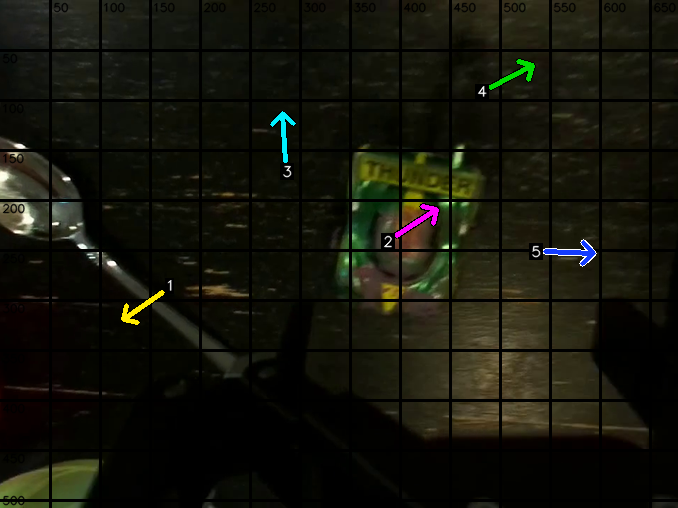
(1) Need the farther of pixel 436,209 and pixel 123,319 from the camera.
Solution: Pixel 123,319
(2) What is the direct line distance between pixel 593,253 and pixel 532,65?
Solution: About 3.7 in
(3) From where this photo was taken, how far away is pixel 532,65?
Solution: About 9.0 in
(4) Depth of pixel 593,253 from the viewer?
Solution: About 9.6 in
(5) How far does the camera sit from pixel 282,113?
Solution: About 9.7 in
